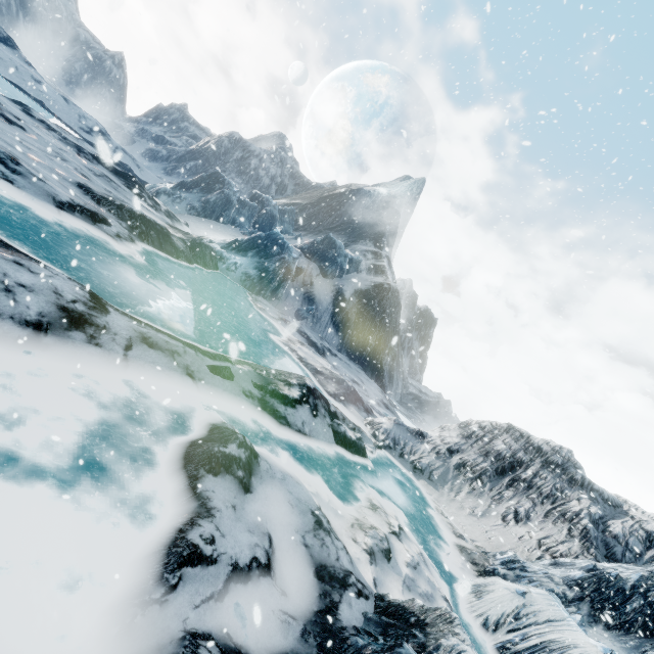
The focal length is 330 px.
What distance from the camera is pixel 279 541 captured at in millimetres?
4980

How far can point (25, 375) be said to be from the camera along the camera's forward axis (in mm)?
4523

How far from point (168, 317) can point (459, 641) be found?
10181mm

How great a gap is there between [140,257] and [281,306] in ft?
59.0

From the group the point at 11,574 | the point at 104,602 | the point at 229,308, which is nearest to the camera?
the point at 11,574

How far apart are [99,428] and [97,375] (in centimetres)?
111

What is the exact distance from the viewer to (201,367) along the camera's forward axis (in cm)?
793

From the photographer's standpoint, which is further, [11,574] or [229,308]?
[229,308]

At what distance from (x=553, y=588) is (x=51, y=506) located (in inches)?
486

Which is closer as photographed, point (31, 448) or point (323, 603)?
point (31, 448)

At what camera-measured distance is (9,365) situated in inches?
176

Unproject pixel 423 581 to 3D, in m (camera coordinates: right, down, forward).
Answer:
(1.99, 5.25, 6.73)

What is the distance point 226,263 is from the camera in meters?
27.0

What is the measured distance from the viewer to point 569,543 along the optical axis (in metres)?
12.3

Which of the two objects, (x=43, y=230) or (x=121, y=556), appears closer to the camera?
(x=121, y=556)

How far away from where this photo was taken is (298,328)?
25672mm

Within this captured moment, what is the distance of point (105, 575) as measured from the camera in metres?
3.24

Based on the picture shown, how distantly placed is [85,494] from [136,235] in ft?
47.2

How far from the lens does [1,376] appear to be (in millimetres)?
4230

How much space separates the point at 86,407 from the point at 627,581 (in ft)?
48.1

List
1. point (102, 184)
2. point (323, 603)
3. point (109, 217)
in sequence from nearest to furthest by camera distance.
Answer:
point (323, 603), point (109, 217), point (102, 184)

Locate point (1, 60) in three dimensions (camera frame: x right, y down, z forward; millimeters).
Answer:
(-39564, -32359, 39750)

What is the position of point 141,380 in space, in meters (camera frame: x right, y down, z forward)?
(-3.50, 1.01, 6.16)
